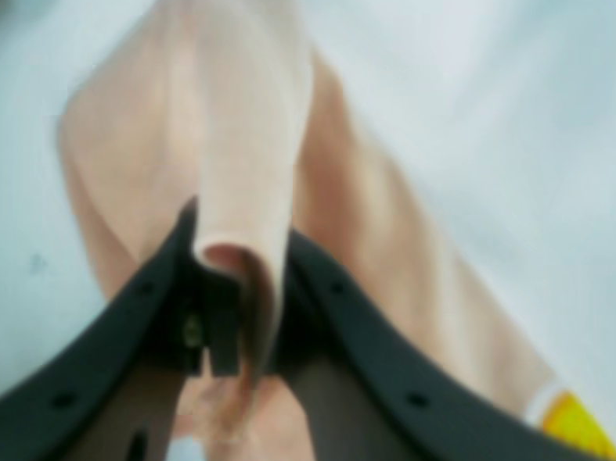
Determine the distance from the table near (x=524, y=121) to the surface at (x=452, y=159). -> Estimated: 1.2 inches.
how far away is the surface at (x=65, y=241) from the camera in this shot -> Approximately 9.5 inches.
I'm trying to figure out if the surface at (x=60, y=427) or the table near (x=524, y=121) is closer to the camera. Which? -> The surface at (x=60, y=427).
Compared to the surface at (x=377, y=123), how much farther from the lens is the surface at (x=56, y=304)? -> The gap is 1.3 inches.
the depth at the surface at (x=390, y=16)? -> It's about 8.2 inches away.
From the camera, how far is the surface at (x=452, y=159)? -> Roughly 7.5 inches.
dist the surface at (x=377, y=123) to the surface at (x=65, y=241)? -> Close to 7.5 inches.
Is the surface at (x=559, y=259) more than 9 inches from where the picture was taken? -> Nope
